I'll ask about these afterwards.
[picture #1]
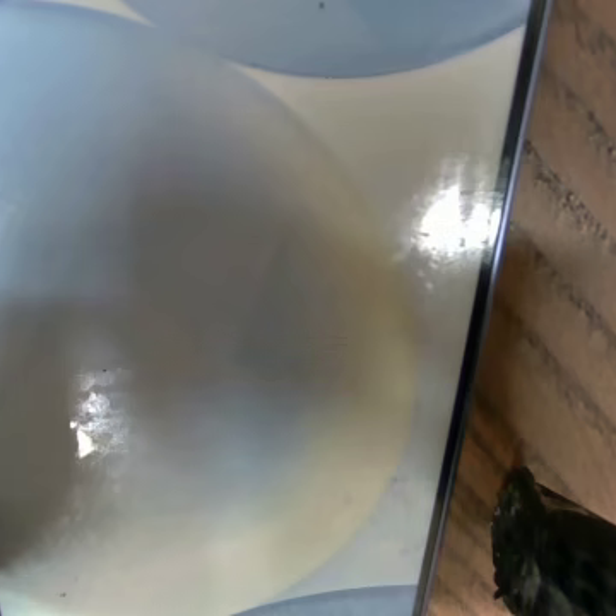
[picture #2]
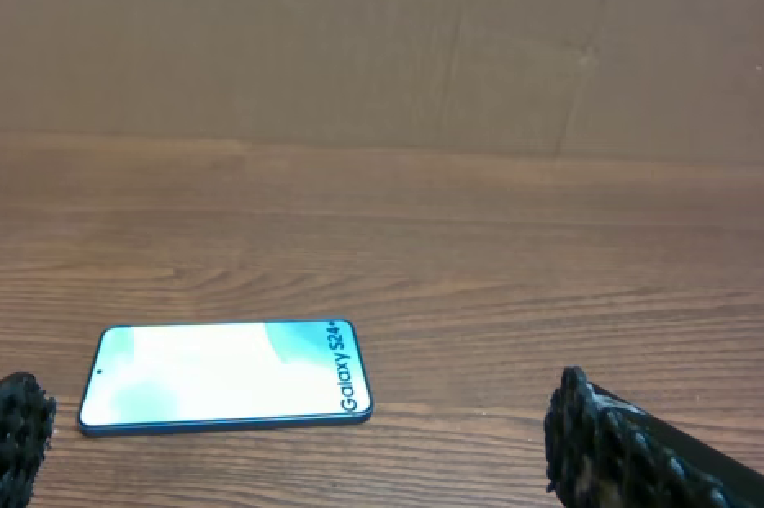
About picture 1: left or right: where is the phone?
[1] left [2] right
1
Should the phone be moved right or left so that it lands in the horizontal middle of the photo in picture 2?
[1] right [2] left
1
